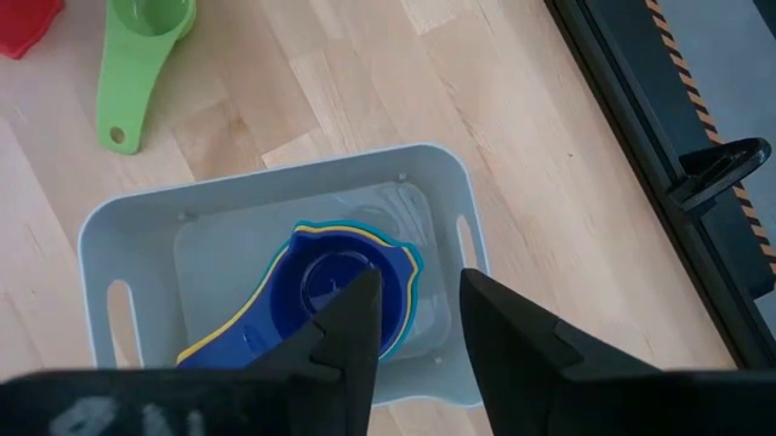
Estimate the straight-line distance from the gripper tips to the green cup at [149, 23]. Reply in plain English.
It's 27.3 centimetres.
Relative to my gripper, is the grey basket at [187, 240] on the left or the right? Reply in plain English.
For the grey basket at [187, 240], it's left.
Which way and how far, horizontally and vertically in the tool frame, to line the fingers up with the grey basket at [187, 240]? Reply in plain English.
The gripper should go 14.7 centimetres left and 5.1 centimetres down.
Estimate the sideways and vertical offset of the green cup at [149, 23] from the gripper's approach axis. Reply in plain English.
To center the green cup at [149, 23] on the tool axis, the gripper moves 17.2 centimetres left and 8.6 centimetres up.
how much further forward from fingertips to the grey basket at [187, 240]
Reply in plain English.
About 14.6 centimetres along the axis.
